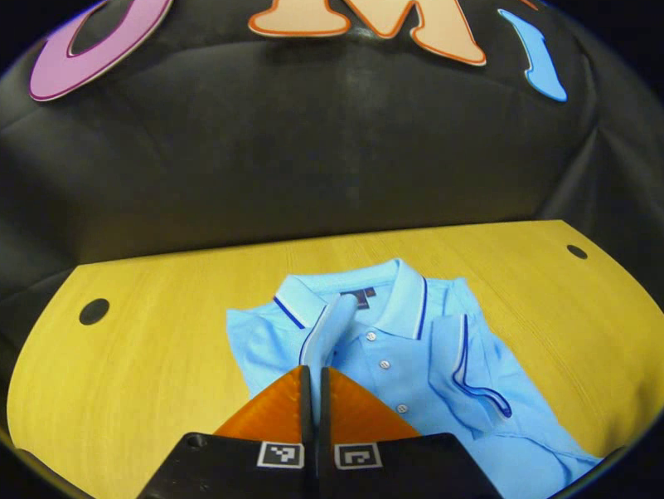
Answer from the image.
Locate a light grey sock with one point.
Light grey sock not found
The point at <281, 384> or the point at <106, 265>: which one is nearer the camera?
point at <281, 384>
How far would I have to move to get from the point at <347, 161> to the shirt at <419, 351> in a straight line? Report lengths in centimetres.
26.0
